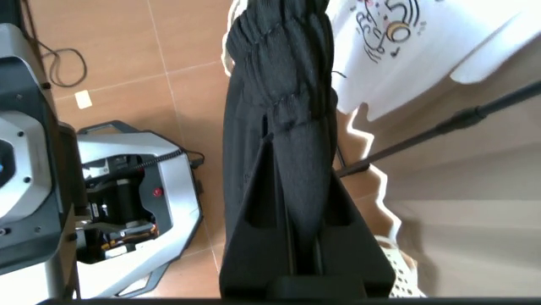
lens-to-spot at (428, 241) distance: 1.011 meters
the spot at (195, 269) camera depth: 1.108 meters
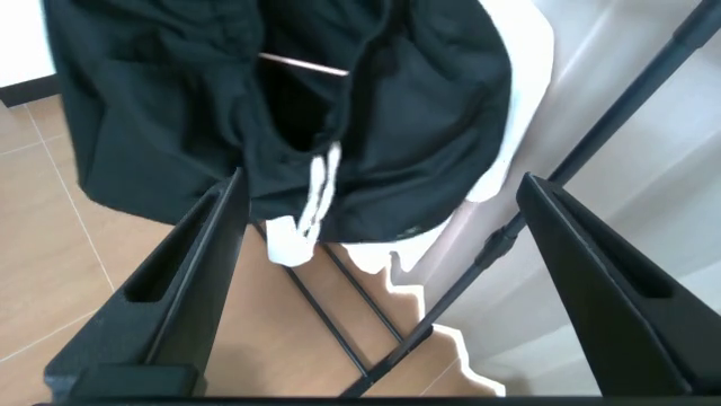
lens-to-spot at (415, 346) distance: 1.187 meters
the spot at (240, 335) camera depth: 1.154 meters
